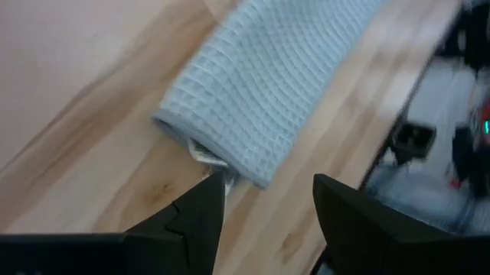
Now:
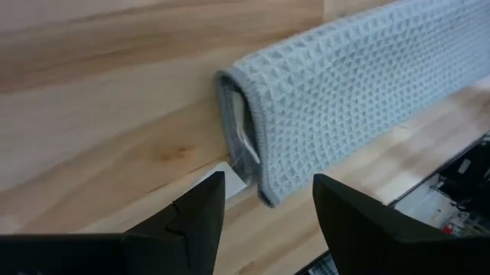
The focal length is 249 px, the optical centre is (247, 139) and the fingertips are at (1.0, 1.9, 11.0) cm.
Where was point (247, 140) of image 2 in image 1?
[206, 156]
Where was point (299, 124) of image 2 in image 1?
[247, 114]
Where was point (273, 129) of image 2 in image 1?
[220, 136]
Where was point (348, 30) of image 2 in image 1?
[237, 21]
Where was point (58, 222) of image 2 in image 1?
out of view
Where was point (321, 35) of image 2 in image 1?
[216, 40]
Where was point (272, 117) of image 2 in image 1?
[210, 129]
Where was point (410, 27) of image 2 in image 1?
out of view
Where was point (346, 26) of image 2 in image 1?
[233, 19]
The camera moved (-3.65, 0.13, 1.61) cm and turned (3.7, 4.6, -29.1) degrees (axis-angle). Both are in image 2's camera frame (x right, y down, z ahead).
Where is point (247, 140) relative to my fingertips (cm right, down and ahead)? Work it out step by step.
In image 1: (206, 156)
Lens distortion: small
With the camera's turn undone = (206, 156) rotated by (-3.7, -4.6, 29.1) degrees = (179, 144)
Disparity in x = 179 - 247 = -68 px
Pixels from centre = 179 - 247 = -68 px
Depth = (focal length * move right - pixels from centre * move ahead) / disparity = (249 * (-3.65) - (-68) * 1.61) / (-68) = (-908.85 - (-109.48)) / (-68) = -799.37 / (-68) = 11.8 cm
Right of the camera = (x - centre x) * depth / focal length = (247 - 247) * 11.8 / 249 = 0.0 cm
Down from the camera = (y - centre y) * depth / focal length = (140 - 139) * 11.8 / 249 = 0.0 cm
Offset = (right, down, depth) - fingertips = (0.0, 0.0, 11.8) - (1.0, 1.9, 11.0) = (-1.0, -1.9, 0.8) cm
Would closing now pinch that exact spot? maybe
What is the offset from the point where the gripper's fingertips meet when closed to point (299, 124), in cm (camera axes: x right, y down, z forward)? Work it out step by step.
In image 1: (247, 114)
Lens distortion: small
With the camera's turn undone = (247, 114) rotated by (-3.7, -4.6, 29.1) degrees = (236, 128)
Disparity in x = 236 - 299 = -63 px
Pixels from centre = 236 - 247 = -11 px
Depth = (focal length * move right - pixels from centre * move ahead) / disparity = (249 * (-3.65) - (-11) * 1.61) / (-63) = (-908.85 - (-17.71)) / (-63) = -891.14 / (-63) = 14.1 cm
Right of the camera = (x - centre x) * depth / focal length = (299 - 247) * 14.1 / 249 = 2.9 cm
Down from the camera = (y - centre y) * depth / focal length = (124 - 139) * 14.1 / 249 = -0.8 cm
Offset = (right, down, depth) - fingertips = (2.9, -0.8, 14.1) - (1.0, 1.9, 11.0) = (1.9, -2.7, 3.1) cm
Would closing now pinch that exact spot? no
